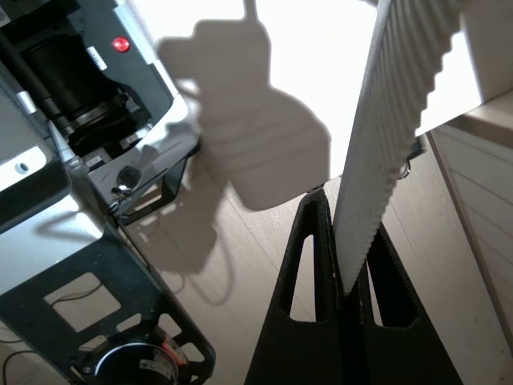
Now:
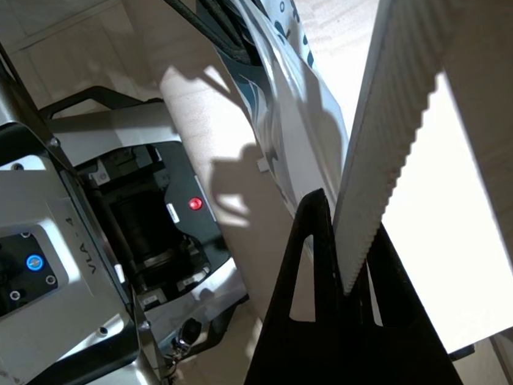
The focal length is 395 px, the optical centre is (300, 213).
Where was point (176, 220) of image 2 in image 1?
[102, 67]
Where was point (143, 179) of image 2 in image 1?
[56, 24]
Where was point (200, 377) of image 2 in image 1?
[166, 237]
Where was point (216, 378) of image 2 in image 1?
[181, 237]
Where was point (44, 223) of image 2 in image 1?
out of view
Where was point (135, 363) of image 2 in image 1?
[68, 199]
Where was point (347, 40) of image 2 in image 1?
out of view
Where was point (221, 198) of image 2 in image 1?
out of view
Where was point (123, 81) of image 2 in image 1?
out of view
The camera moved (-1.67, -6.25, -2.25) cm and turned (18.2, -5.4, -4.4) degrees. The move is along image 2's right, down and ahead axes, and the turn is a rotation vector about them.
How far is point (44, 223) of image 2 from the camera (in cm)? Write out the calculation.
Same point in image 1: out of view, so can't triangulate
Depth ≈ 35.5 cm
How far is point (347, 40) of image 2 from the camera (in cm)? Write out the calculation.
Same point in image 1: out of view, so can't triangulate
Depth ≈ 29.7 cm
